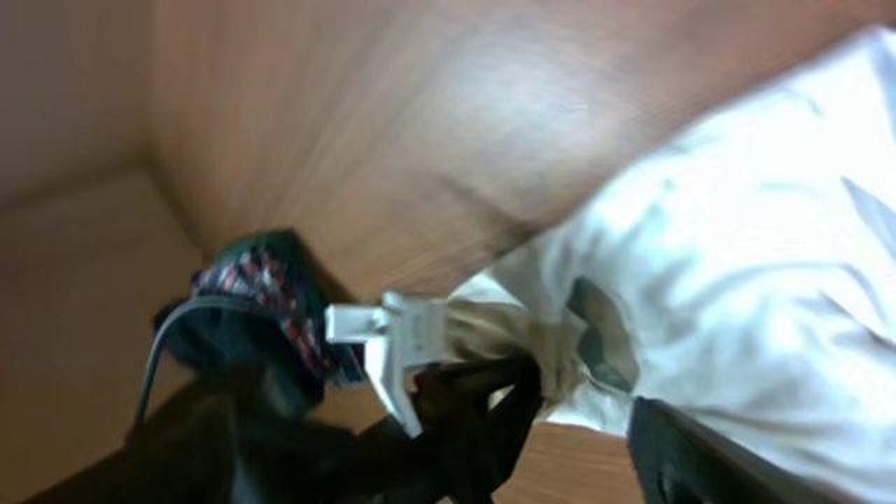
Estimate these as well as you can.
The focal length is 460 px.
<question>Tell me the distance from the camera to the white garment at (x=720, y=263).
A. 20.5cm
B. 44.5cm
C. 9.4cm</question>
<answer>A</answer>
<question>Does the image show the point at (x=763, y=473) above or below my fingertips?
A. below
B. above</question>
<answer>A</answer>
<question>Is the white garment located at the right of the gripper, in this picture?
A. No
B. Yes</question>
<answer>B</answer>
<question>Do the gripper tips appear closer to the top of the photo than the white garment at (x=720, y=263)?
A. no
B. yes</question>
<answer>A</answer>
